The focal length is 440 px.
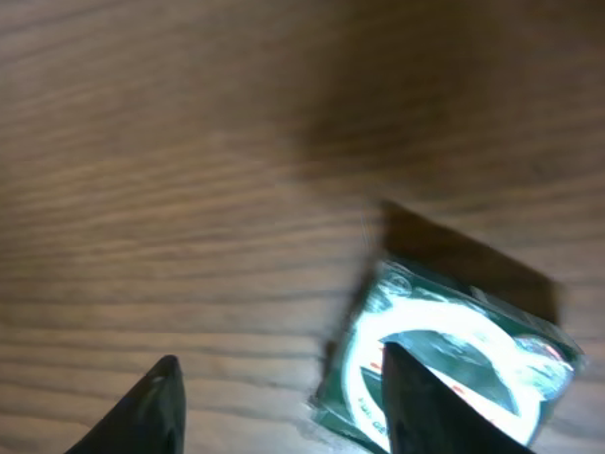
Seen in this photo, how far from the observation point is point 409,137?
0.154 meters

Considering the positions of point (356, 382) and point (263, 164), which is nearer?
point (356, 382)

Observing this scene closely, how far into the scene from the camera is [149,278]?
18.5cm

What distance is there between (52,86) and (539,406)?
0.724 ft

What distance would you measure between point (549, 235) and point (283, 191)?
9.1 cm

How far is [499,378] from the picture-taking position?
13.1 cm

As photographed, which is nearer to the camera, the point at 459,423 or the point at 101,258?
the point at 459,423

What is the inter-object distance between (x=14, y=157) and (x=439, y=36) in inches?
7.51

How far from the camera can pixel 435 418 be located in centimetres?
6.7

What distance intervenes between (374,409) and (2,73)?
21.5 centimetres

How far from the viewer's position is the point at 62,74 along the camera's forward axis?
0.606ft

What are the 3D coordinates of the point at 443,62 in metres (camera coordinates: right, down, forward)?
(0.047, -0.055, 0.149)

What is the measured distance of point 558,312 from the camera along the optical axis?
14.9 cm

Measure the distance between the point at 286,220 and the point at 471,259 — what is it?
6.7 centimetres

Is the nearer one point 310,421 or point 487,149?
point 487,149

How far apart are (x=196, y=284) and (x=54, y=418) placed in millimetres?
111

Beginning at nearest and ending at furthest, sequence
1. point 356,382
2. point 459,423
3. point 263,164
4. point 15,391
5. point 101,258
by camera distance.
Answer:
point 459,423, point 356,382, point 263,164, point 101,258, point 15,391

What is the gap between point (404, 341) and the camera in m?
0.138

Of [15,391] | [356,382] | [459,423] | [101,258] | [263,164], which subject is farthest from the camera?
[15,391]

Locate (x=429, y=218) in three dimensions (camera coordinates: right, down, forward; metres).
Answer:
(0.044, -0.003, 0.156)

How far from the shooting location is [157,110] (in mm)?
176

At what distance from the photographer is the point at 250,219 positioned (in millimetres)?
171

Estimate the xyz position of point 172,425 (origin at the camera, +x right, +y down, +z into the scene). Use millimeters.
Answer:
(-25, 38, 82)
